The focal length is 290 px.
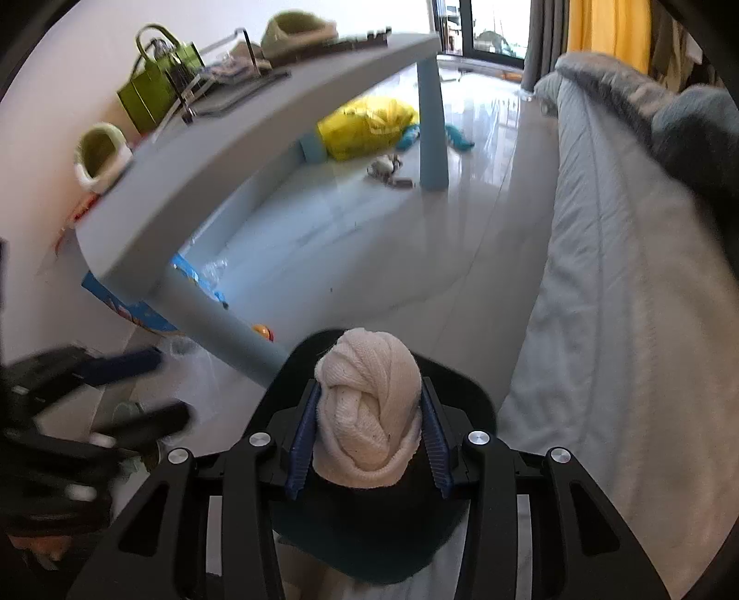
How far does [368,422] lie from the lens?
95 mm

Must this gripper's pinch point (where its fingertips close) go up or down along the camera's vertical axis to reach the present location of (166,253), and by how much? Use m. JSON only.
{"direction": "up", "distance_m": 0.086}

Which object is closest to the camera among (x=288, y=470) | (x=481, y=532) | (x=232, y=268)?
(x=481, y=532)

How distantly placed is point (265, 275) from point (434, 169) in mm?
547

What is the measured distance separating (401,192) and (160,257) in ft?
2.328

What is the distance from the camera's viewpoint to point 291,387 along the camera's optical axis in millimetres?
288

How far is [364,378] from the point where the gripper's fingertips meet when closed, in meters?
0.031

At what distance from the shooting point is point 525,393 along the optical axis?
221 mm

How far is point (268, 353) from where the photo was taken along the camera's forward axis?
0.396 m

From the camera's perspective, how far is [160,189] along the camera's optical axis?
189 millimetres

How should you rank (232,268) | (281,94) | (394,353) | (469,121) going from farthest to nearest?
(469,121) → (232,268) → (281,94) → (394,353)

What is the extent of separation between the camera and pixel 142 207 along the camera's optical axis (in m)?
0.184

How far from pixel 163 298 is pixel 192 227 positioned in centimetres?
7.6

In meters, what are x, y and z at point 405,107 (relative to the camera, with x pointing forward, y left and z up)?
(0.847, -0.135, 0.755)

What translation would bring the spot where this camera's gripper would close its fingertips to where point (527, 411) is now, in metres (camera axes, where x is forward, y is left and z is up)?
(0.067, -0.129, -0.045)

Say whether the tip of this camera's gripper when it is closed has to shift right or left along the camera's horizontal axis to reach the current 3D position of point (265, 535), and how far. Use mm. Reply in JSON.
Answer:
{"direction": "left", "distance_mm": 24}

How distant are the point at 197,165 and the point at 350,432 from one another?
0.793ft

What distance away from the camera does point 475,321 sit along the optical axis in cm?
56.1

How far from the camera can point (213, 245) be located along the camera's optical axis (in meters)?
0.774

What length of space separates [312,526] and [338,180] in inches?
35.20

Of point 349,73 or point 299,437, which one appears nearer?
point 299,437

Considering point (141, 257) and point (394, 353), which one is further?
point (141, 257)

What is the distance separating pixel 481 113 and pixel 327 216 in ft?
2.919

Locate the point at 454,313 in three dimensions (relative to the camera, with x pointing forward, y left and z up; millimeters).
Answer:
(578, -180, -3)

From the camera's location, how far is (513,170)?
757 millimetres

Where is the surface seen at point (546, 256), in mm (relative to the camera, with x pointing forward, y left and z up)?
(599, -442, 137)
